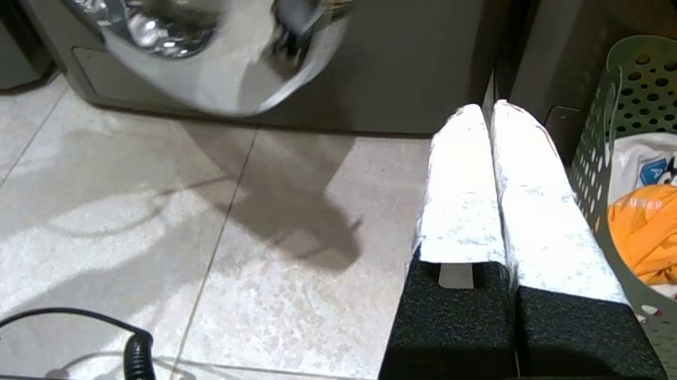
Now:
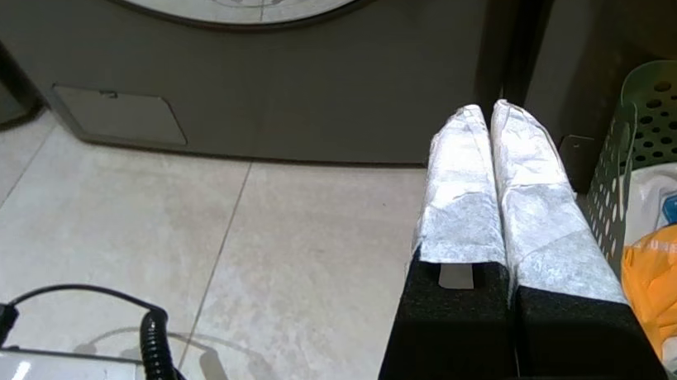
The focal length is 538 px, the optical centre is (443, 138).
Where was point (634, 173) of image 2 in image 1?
[616, 142]
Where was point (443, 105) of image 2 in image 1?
[443, 78]
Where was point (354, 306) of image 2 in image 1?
[357, 260]
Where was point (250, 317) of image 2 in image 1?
[258, 269]
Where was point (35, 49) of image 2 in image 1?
[60, 11]
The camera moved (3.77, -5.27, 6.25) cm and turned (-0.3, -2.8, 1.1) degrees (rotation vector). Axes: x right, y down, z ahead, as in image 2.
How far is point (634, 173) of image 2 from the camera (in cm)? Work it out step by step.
In image 1: (616, 142)
Lens distortion: small
With the camera's turn undone = (616, 142) rotated by (0.3, 2.8, -1.1) degrees = (646, 136)
Shift in y = 136 - 173 = -37 px
Pixels from centre = 136 - 138 = -2 px
Depth = (focal length * move down - pixels from centre * move ahead) / shift = (538 * (-5.27) - (-2) * 6.25) / (-37) = (-2835.26 - (-12.5)) / (-37) = -2822.76 / (-37) = 76.3 cm
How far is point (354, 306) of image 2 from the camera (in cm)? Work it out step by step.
In image 1: (357, 260)
Lens distortion: small
With the camera's turn undone = (357, 260) rotated by (0.3, 2.8, -1.1) degrees = (386, 258)
Shift in y = 258 - 306 = -48 px
Pixels from centre = 258 - 138 = 120 px
Depth = (focal length * move down - pixels from centre * move ahead) / shift = (538 * (-5.27) - 120 * 6.25) / (-48) = (-2835.26 - 750) / (-48) = -3585.26 / (-48) = 74.7 cm
